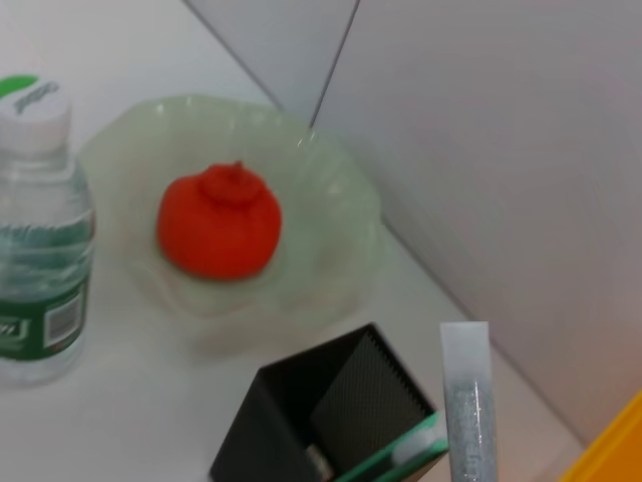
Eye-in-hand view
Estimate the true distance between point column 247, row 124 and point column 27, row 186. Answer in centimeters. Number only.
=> 26.0
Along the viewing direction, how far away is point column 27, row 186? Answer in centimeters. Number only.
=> 25.8
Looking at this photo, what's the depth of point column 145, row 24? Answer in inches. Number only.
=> 24.9
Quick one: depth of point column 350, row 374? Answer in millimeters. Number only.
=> 332
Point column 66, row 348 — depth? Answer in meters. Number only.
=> 0.337
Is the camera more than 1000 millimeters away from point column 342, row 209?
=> nope
